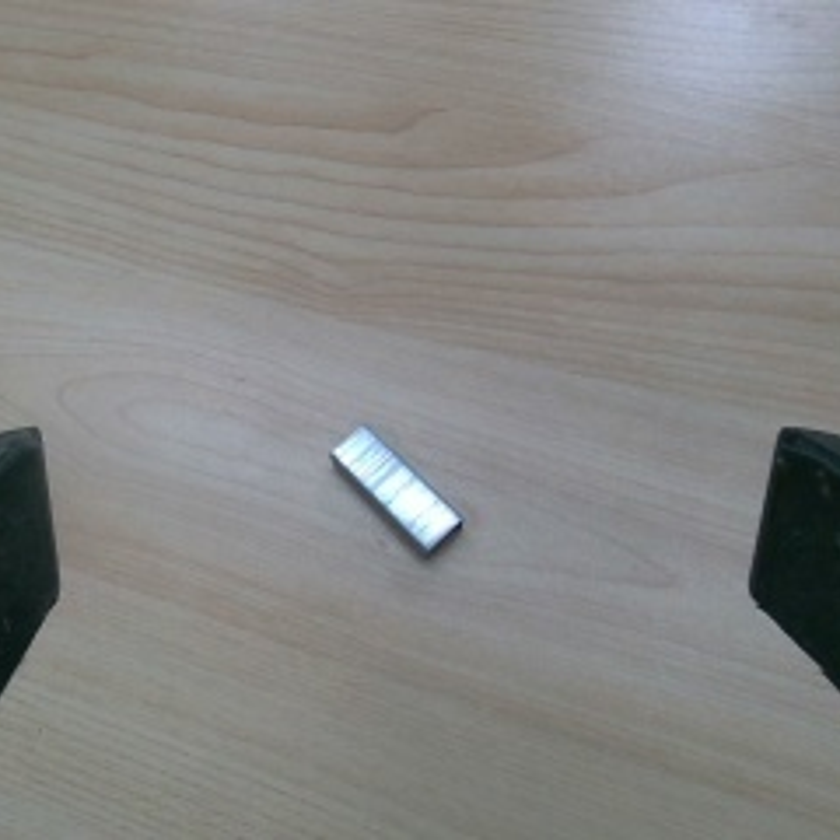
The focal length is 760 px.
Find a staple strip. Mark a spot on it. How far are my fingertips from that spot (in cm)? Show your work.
Where the fingertips would meet: pixel (401, 463), depth ≈ 11.2 cm
Staple strip: pixel (397, 491), depth ≈ 19.0 cm
Forward = object depth - fingertip depth = 19.0 - 11.2 = 7.8 cm
Right of the fingertips ≈ 0.5 cm
Down from the fingertips ≈ 1.1 cm
Distance = sqrt(forward^2 + right^2 + down^2) = sqrt(7.8^2 + 0.5^2 + 1.1^2) = 7.9 cm
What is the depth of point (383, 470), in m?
0.192
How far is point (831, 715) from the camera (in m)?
0.163
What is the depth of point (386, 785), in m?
0.168
